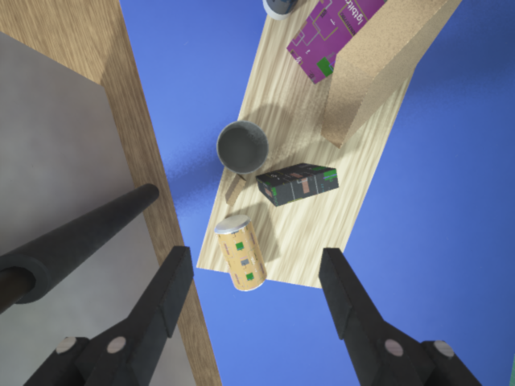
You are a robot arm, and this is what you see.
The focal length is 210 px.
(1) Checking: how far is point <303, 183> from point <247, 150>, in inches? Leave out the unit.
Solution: 5.4
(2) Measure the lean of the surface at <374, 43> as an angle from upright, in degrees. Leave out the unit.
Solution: 59
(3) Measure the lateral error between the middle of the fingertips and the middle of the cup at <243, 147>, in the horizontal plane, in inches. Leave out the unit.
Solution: 2.5
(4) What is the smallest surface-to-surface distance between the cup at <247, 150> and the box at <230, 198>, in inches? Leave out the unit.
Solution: 0.3
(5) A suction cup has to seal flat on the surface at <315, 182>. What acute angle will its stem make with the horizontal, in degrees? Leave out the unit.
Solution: 90
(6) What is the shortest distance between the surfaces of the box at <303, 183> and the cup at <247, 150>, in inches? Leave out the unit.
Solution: 0.8
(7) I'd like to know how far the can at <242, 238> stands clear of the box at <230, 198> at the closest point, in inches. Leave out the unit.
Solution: 1.3
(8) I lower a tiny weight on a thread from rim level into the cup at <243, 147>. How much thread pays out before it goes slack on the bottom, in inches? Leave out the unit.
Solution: 2.7
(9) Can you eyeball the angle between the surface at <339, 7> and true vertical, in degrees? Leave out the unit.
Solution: 90
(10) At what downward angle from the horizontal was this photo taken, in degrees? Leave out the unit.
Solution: 74
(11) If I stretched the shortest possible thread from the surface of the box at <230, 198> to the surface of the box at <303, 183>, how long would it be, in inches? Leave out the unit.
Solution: 1.0
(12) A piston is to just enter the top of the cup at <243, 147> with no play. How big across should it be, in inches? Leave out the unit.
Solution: 2.9
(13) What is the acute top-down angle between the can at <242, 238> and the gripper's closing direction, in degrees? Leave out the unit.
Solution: 74
